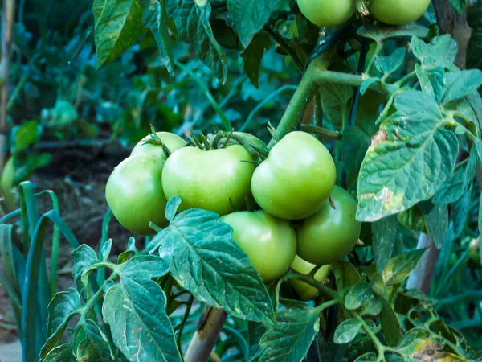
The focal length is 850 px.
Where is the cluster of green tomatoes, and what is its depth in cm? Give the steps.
Position in the image: (230, 187)
Endpoints: (117, 167), (358, 228)
Size in the image = sqrt((358 - 117)**2 + (228 - 167)**2) = 249 px
Physical size ~ 20.2 cm
Depth = focal length * physical size / size in the image = 850 * 20.2 / 249 = 69.0 cm
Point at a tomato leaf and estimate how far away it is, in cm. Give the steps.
Position in the image: (406, 158)
Endpoints: (371, 220), (435, 103)
Size in the image = sqrt((435 - 371)**2 + (220 - 103)**2) = 133 px
Physical size ~ 9.6 cm
Depth = focal length * physical size / size in the image = 850 * 9.6 / 133 = 61.4 cm
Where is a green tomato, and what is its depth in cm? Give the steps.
Position in the image: (210, 178)
Endpoints: (162, 178), (251, 178)
Size in the image = 251 - 162 = 89 px
Physical size ~ 7.1 cm
Depth = focal length * physical size / size in the image = 850 * 7.1 / 89 = 67.8 cm
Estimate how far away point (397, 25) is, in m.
0.755
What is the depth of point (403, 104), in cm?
61.5
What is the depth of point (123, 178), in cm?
70.8
